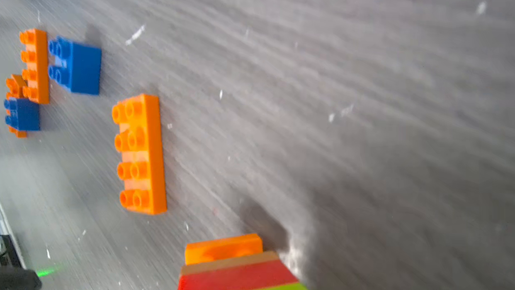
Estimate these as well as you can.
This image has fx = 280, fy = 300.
[request] 6.8 centimeters wide hole, the lego at x=74, y=71 pass or not
(yes/no)
[reply] yes
[request] Which one is more distant from the lens: the lego at x=74, y=71 or the orange oblong brick at x=32, y=37?
[reply] orange oblong brick
[request] Please compute the straight-line distance between the orange oblong brick at x=32, y=37 and the lego at x=74, y=71. Measure in cm. Roughly is fine. Just the number.
[reply] 13
